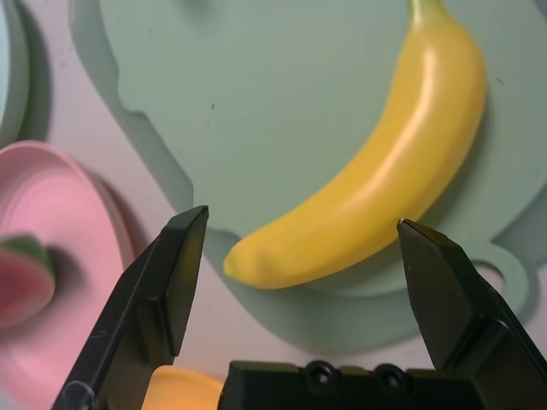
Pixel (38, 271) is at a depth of 25 centimetres.
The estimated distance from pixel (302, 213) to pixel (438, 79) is 8 centimetres.
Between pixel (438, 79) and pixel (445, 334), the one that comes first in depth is pixel (445, 334).
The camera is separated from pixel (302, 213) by 16 centimetres.
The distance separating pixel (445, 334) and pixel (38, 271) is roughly 28 centimetres.
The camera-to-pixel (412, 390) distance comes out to 6 centimetres.
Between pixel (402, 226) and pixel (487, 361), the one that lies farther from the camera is pixel (402, 226).
